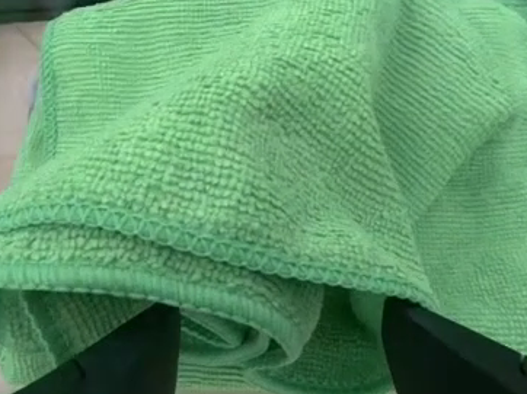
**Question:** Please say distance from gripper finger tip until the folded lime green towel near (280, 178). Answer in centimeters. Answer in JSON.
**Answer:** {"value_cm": 3.5}

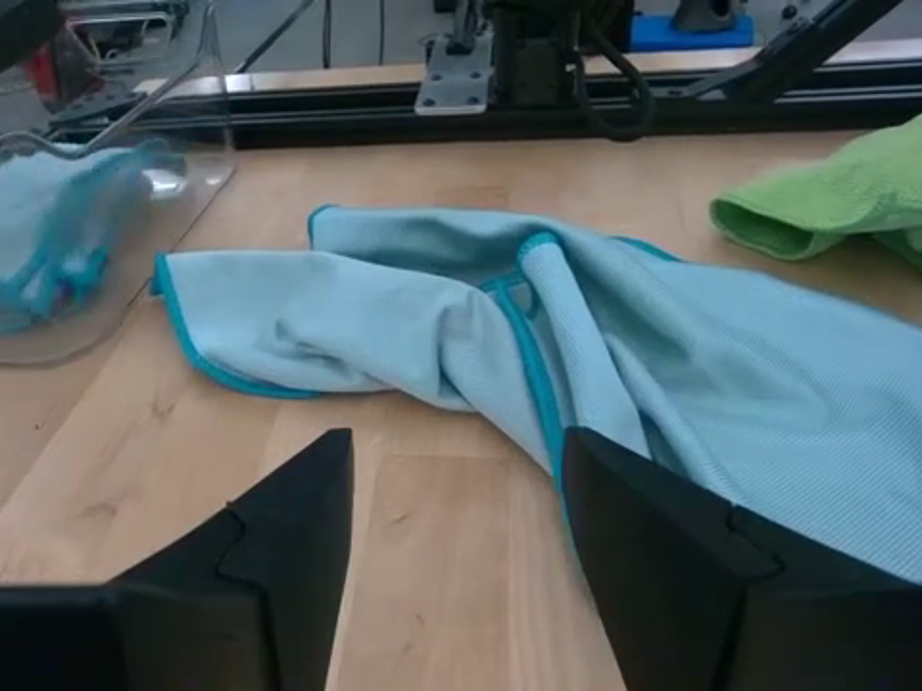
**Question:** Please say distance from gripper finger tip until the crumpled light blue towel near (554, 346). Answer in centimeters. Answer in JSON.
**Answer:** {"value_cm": 12.8}

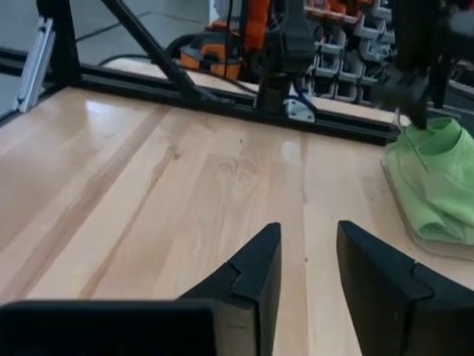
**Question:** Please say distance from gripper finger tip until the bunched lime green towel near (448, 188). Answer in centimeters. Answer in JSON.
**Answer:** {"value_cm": 34.3}

